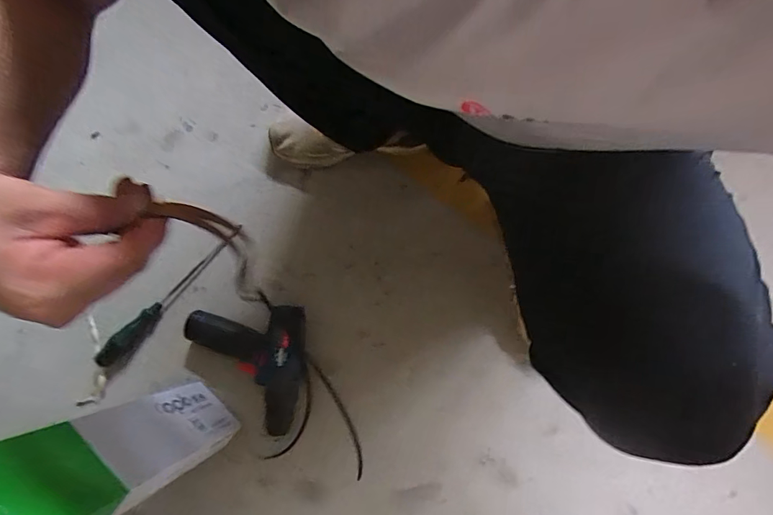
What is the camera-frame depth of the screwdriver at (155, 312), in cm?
66.1
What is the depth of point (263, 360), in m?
0.58
